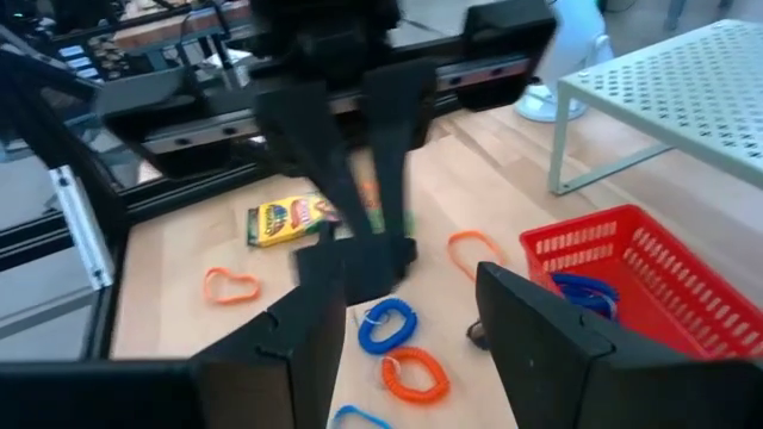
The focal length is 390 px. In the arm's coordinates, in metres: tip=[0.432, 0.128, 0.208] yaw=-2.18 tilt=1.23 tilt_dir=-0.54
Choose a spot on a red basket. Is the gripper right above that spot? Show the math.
Red basket: at (680, 305)
Going straight down, the gripper lands: below the picture
Offset right in the picture ≈ 0.196 m
Offset up in the picture ≈ 0.115 m
Picture right, in the arm's axes = (cos(yaw), sin(yaw)) = (cos(-2.18), sin(-2.18)) = (-0.572, -0.820)
Picture up, in the arm's axes = (-sin(yaw), cos(yaw)) = (0.820, -0.572)
Move = offset right × picture right + offset up × picture up = 0.196 × (-0.572, -0.820) + 0.115 × (0.820, -0.572) = (-0.018, -0.226) m
Target = tip + move = (0.432, 0.128) + (-0.018, -0.226) = (0.414, -0.098) m
Distance to move = √((-0.018)² + (-0.226)²) = 0.227 m
Lined up (within 0.02 m)? 0.227 ≥ 0.02, so no
